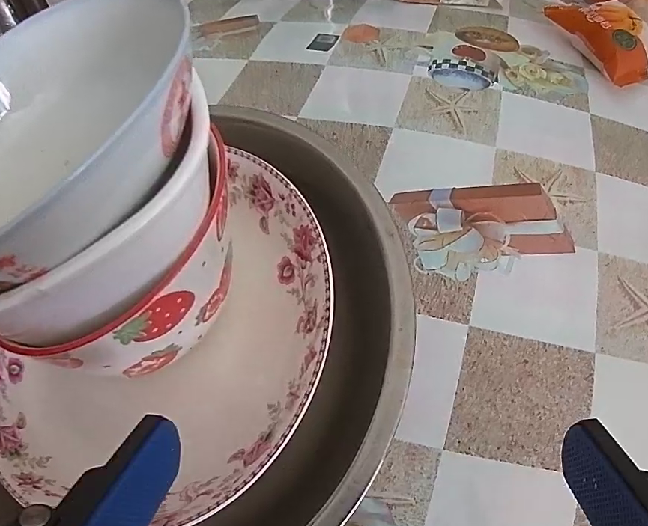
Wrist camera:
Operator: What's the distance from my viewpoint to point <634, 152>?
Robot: 25.4 centimetres
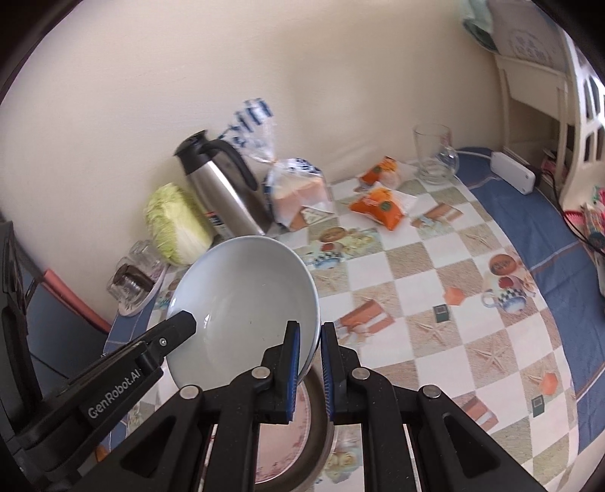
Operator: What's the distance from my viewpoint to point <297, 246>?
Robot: 44.9 centimetres
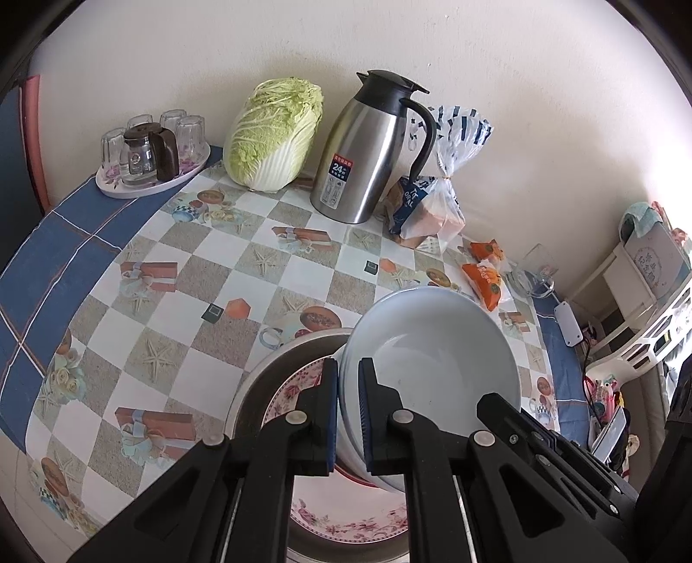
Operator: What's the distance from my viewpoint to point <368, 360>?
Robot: 11.5 centimetres
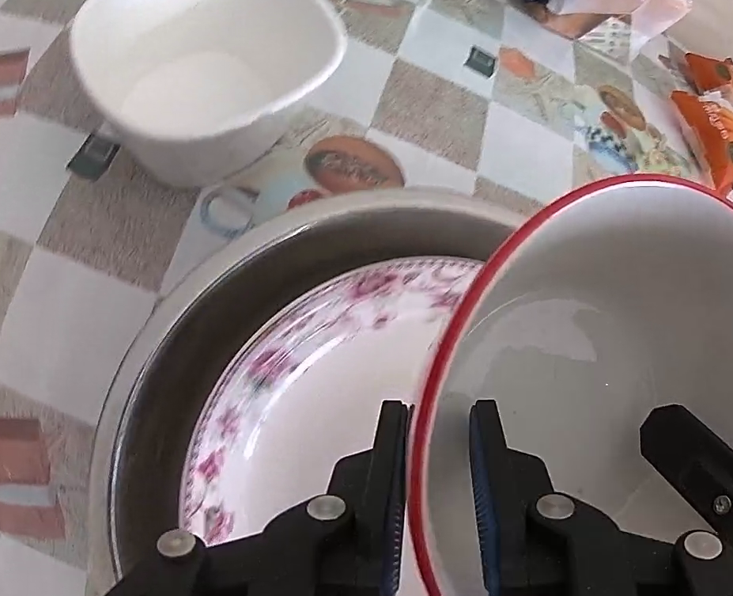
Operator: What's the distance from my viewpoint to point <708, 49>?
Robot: 41.0 centimetres
